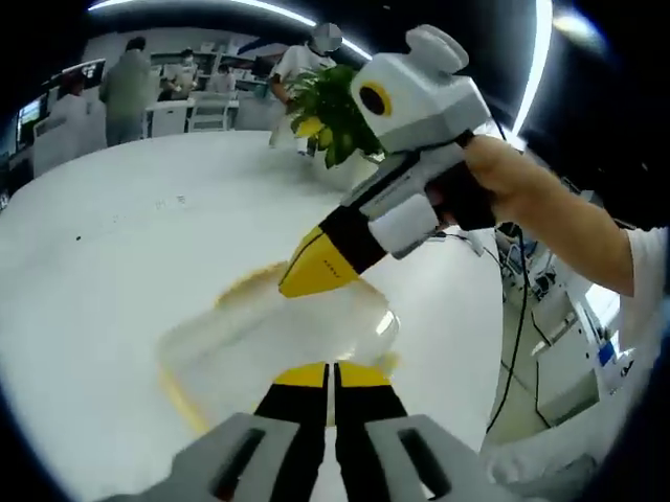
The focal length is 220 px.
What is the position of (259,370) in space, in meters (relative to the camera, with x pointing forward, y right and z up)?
(0.174, -0.065, -0.101)

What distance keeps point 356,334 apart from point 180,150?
0.688 meters

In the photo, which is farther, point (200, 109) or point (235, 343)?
point (200, 109)

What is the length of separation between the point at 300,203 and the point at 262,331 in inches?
11.53

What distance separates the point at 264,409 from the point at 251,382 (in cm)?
12.5

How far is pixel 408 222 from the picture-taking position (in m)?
0.097

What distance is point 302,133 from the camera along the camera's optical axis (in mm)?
390

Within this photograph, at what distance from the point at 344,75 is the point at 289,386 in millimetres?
576

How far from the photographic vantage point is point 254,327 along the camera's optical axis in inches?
8.09

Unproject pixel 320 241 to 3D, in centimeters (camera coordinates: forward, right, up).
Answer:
(11.1, -0.5, 0.9)

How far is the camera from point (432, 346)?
0.854ft

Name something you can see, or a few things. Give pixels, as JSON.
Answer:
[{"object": "bench", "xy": [115, 260]}]

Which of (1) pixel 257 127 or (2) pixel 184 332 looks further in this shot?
(1) pixel 257 127

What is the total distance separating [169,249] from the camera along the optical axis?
0.232 meters

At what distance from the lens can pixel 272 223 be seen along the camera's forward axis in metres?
0.352

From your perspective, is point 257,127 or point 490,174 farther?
point 257,127

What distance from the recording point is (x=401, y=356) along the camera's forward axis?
0.773 ft

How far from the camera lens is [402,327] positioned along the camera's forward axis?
0.891 feet
